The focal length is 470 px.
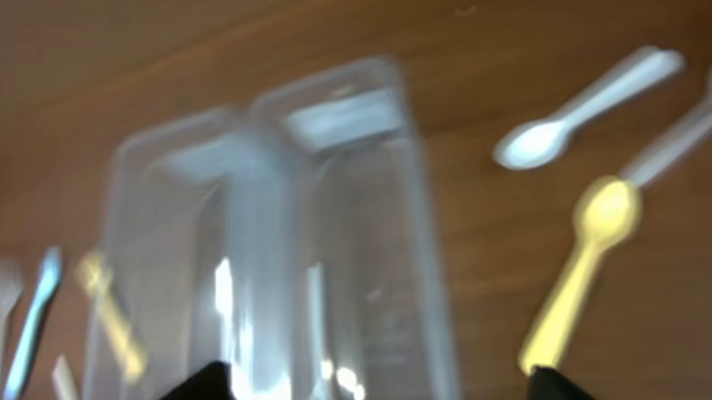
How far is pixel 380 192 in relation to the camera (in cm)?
43.2

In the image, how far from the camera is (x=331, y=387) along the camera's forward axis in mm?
382

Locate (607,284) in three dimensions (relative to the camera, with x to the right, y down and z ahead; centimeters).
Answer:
(18.5, 6.2, 33.1)

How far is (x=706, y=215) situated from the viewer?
32.2cm

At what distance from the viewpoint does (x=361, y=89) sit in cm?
38.5

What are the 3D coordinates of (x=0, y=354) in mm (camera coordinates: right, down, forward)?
(-403, 176, 542)

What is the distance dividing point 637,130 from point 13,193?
73.9cm

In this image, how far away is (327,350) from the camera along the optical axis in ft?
1.299

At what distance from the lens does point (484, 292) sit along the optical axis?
363 millimetres

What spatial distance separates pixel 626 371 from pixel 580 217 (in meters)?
0.116

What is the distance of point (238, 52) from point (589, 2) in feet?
1.272

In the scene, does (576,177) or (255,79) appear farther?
(255,79)

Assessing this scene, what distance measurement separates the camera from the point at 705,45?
366 millimetres

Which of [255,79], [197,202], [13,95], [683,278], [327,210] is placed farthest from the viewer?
[13,95]

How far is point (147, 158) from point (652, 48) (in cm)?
45.9

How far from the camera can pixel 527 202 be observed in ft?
1.234

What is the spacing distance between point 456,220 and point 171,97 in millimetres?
397

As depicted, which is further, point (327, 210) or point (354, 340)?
point (327, 210)

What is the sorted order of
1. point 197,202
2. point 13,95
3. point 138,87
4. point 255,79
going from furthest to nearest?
point 13,95
point 138,87
point 255,79
point 197,202

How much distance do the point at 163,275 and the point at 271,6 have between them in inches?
13.29

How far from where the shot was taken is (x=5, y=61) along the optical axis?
618 mm

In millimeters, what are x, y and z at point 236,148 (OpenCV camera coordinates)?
(-115, -49, 460)

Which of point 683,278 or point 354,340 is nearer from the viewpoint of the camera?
point 683,278
